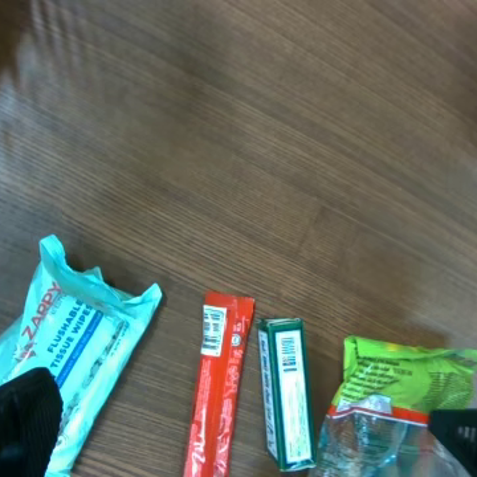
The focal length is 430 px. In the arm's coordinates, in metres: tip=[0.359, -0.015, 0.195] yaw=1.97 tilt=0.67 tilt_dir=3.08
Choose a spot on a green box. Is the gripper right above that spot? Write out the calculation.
Green box: pixel (290, 436)
Where the gripper would land: (171, 327)
Gap right in the picture ≈ 0.073 m
Gap up in the picture ≈ -0.068 m
Picture right, in the arm's axes = (cos(yaw), sin(yaw)) = (cos(1.97), sin(1.97)) = (-0.389, 0.921)
Picture up, in the arm's axes = (-sin(yaw), cos(yaw)) = (-0.921, -0.389)
Move = gap right × picture right + gap up × picture up = 0.073 × (-0.389, 0.921) + (-0.068) × (-0.921, -0.389) = (0.034, 0.094) m
Target = tip + move = (0.359, -0.015) + (0.034, 0.094) = (0.393, 0.079) m
Distance to move = √(0.034² + 0.094²) = 0.100 m
Lined up (within 0.02 m)? 0.100 ≥ 0.02, so no
